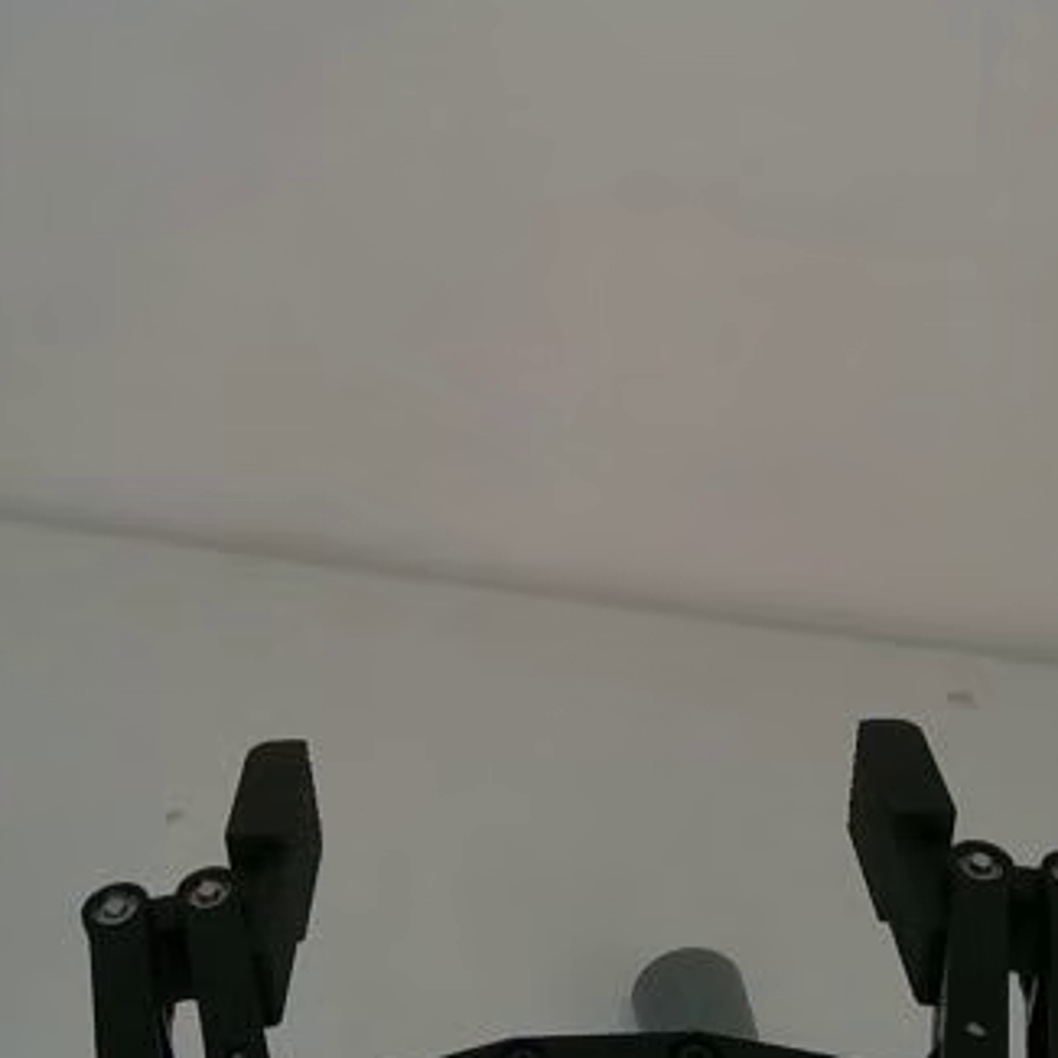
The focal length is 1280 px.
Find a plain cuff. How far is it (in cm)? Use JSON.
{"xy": [695, 994], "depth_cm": 29.5}
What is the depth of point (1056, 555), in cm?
47.8
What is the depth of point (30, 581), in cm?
49.4
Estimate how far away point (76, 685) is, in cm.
43.8
